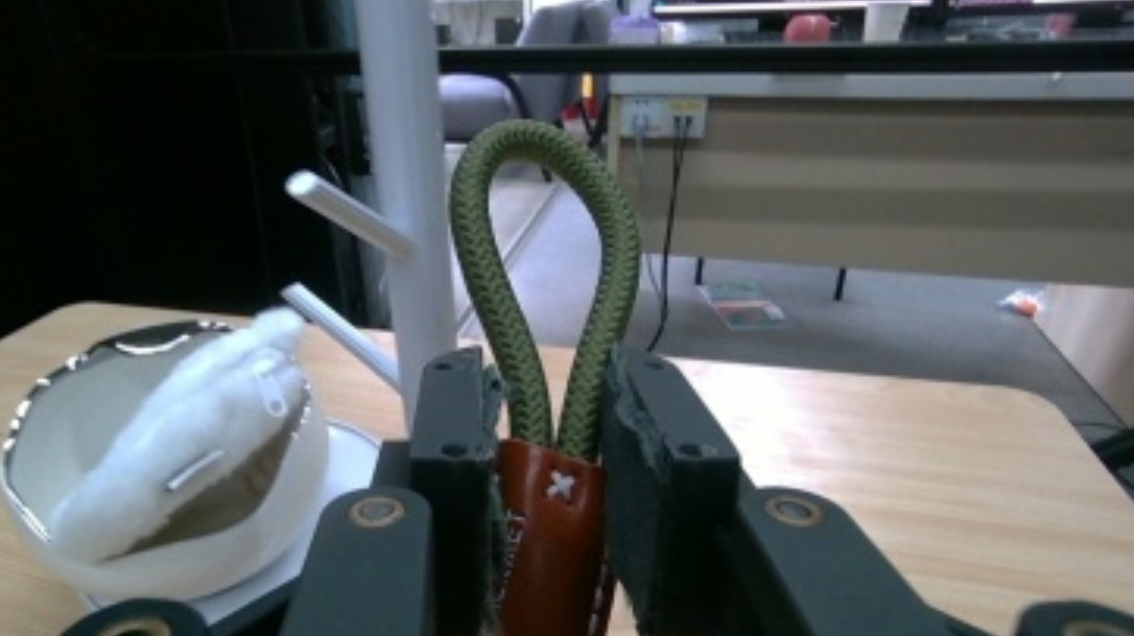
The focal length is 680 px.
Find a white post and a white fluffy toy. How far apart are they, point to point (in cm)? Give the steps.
White post: at (396, 32), depth ~ 16.7 cm
White fluffy toy: at (230, 399), depth ~ 26.1 cm
Difference across the image ~ 12.1 cm
Depth difference = 26.1 - 16.7 = 9.4 cm
Distance = sqrt(difference across the image**2 + depth difference**2) = sqrt(12.1**2 + 9.4**2) = 15.3 cm
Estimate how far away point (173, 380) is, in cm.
25.9
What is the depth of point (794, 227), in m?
1.44
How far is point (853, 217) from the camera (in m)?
1.40
